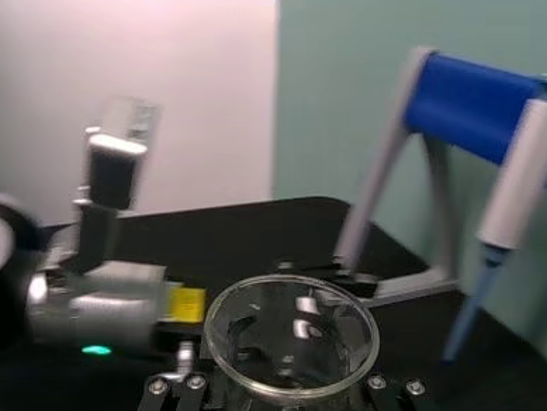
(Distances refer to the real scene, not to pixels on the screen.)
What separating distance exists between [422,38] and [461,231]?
23.0 centimetres

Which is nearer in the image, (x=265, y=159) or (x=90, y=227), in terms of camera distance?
(x=90, y=227)

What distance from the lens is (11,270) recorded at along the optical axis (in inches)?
12.94

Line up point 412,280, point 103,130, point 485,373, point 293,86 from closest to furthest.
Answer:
point 103,130 → point 485,373 → point 412,280 → point 293,86

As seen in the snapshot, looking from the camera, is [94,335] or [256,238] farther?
[256,238]

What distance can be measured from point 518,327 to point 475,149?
22.7 cm

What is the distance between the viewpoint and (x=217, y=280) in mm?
629

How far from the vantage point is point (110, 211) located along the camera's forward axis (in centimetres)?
26.5

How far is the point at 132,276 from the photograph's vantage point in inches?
13.59

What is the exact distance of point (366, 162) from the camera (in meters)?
0.800

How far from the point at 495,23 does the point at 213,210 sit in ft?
1.437

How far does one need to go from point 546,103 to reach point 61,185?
2.967ft

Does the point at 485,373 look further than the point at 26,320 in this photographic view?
Yes

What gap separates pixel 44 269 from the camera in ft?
1.068

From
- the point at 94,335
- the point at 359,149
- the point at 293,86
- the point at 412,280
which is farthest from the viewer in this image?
the point at 293,86

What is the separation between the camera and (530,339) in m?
0.558

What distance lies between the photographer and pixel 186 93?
1.039 m

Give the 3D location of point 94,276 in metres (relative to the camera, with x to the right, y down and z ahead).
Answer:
(-0.109, 0.043, 0.337)

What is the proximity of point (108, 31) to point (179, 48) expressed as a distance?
0.420ft

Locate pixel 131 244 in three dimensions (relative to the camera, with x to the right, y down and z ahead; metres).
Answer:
(-0.178, 0.048, 0.694)

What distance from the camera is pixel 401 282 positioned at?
0.627m

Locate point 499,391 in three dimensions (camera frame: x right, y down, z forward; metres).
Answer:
(0.195, 0.160, 0.493)

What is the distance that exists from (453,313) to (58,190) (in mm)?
766
